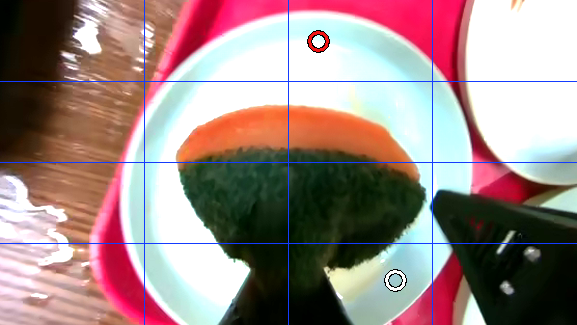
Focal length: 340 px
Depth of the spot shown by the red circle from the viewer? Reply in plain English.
From the lens, the spot shown by the red circle is about 0.174 m away.
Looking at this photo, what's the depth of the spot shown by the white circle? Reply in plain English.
The range from the camera to the spot shown by the white circle is 0.221 m.
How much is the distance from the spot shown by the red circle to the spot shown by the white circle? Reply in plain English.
The real-world distance between the spot shown by the red circle and the spot shown by the white circle is approximately 0.159 m.
